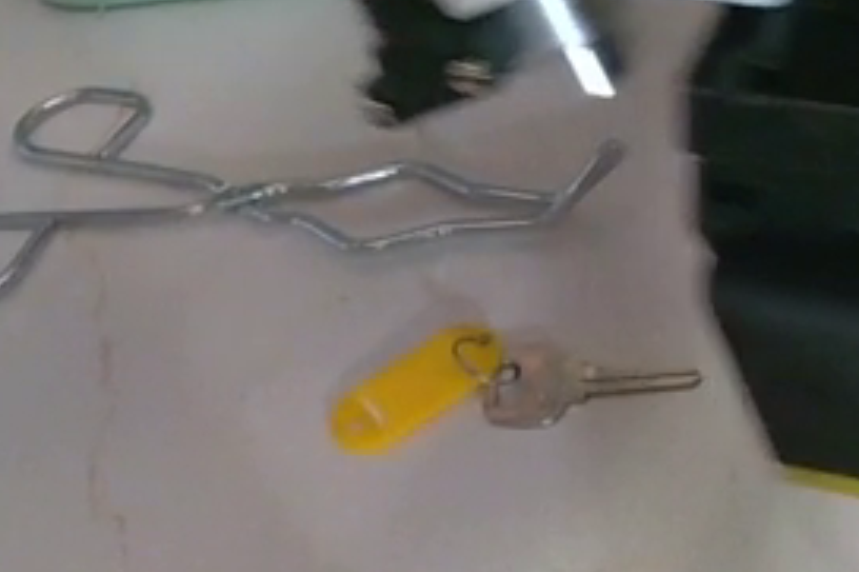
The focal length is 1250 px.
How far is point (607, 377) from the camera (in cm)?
31.0
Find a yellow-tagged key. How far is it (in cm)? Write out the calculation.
Pixel: (450, 368)
Endpoints: (336, 441), (495, 338)
Apparent span = sqrt((495 - 336)^2 + (441 - 338)^2) = 189 px
Physical span ≈ 4.8 cm
Distance = focal length * physical span / apparent span = 1250 * 4.8 / 189 = 31.7 cm
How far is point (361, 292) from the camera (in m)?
0.348
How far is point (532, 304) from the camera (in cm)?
33.3
